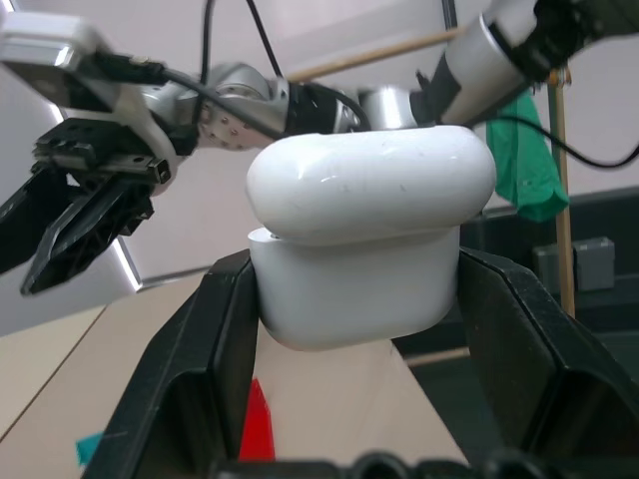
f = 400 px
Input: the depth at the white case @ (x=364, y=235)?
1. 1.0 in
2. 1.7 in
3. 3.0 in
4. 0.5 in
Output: 3. 3.0 in
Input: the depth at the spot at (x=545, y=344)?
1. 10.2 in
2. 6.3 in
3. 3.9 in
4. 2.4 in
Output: 4. 2.4 in
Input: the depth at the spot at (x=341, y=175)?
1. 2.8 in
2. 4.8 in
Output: 1. 2.8 in
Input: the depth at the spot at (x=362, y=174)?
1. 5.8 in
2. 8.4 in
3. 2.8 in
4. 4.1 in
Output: 3. 2.8 in
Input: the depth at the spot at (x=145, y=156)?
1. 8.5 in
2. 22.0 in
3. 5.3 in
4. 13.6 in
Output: 1. 8.5 in
